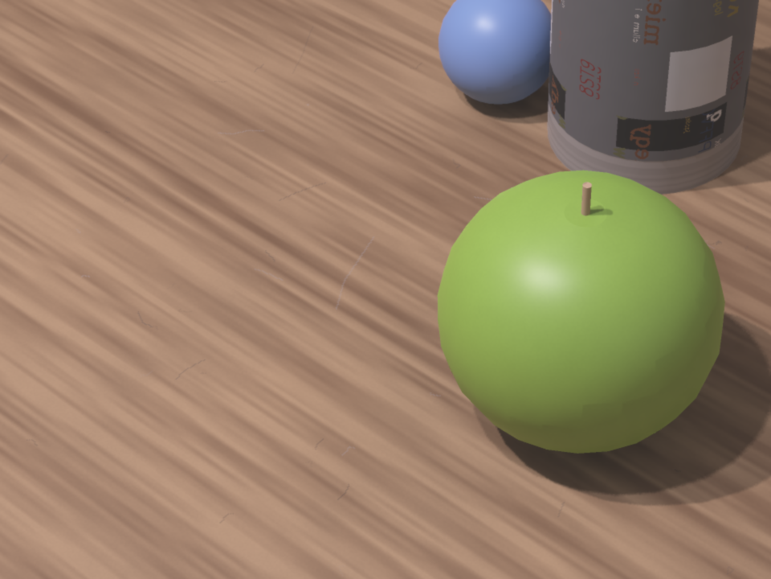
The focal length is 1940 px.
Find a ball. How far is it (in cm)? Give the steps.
Pixel: (496, 48)
Edge pixels: (439, 52), (549, 52)
Span in the image = 549 - 439 = 110 px
Actual span ≈ 3.9 cm
Distance = focal length × actual span / span in the image = 1940 × 3.9 / 110 = 68.8 cm
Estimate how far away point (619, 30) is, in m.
0.619
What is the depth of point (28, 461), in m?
0.584
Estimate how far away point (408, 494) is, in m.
0.570
